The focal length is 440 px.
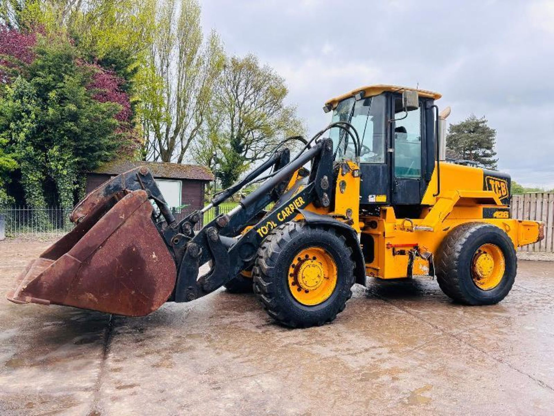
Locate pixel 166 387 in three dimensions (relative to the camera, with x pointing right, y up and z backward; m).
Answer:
(-0.80, -1.29, -3.19)

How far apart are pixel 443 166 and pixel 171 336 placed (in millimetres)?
4100

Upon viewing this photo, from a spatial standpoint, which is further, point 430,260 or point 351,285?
point 430,260

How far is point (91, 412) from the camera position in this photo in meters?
2.81

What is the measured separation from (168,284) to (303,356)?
134 cm

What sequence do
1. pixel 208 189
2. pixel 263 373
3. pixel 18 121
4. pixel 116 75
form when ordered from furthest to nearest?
pixel 208 189 > pixel 116 75 > pixel 18 121 > pixel 263 373

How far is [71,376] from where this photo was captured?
11.0 feet

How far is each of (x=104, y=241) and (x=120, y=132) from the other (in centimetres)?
1628

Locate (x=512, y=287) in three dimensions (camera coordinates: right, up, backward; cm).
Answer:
(369, -123, -692)

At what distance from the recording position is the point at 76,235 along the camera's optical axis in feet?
14.9

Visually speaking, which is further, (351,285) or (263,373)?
(351,285)

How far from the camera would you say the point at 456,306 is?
18.5 feet

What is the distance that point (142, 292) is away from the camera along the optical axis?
12.6ft

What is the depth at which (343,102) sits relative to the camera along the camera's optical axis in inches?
241

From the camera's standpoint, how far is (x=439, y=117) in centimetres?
598

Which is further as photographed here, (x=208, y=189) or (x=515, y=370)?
(x=208, y=189)

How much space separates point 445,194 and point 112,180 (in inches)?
164

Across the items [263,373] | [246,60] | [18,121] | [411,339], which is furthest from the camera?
[246,60]

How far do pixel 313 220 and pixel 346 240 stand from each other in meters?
0.60

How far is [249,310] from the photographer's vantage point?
211 inches

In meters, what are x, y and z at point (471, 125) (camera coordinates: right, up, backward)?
(17.89, 7.56, -40.59)

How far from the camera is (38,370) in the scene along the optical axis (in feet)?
11.3

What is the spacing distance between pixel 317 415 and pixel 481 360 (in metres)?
1.76
